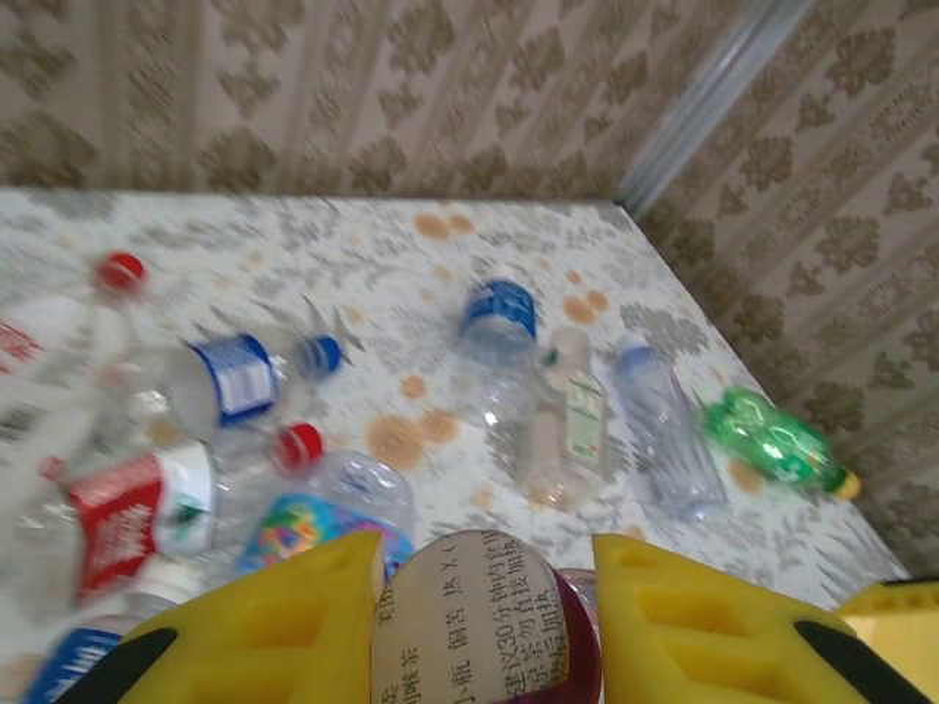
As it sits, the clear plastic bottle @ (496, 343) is 2.5 inches tall.
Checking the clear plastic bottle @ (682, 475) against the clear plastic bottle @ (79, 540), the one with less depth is the clear plastic bottle @ (79, 540).
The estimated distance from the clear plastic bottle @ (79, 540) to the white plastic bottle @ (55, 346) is 5.9 inches.
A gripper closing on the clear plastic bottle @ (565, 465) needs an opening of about 2.3 inches.
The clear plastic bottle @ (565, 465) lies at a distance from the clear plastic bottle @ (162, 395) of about 10.4 inches.
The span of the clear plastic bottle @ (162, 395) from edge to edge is 2.1 inches.
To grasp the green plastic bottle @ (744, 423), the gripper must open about 2.5 inches.
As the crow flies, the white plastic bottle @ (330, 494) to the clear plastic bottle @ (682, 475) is 12.2 inches.
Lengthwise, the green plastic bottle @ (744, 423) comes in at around 6.5 inches.
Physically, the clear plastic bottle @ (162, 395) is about 5.9 inches in length.
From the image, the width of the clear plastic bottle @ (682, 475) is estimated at 2.4 inches.
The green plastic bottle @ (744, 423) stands 2.4 inches high.
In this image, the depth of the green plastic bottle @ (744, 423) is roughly 22.1 inches.
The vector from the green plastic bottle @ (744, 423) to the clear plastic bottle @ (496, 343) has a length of 10.7 inches.
